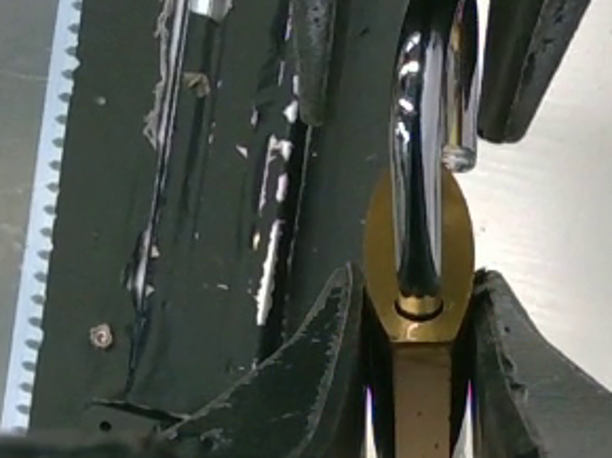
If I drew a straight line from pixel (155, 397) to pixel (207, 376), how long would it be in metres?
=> Around 0.029 m.
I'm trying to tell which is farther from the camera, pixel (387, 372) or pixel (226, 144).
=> Pixel (226, 144).
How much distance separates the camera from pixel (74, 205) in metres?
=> Around 0.406 m.
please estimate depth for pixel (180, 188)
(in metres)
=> Around 0.387 m.
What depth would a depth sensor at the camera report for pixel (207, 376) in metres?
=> Around 0.388 m.
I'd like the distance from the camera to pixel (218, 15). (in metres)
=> Around 0.377 m.
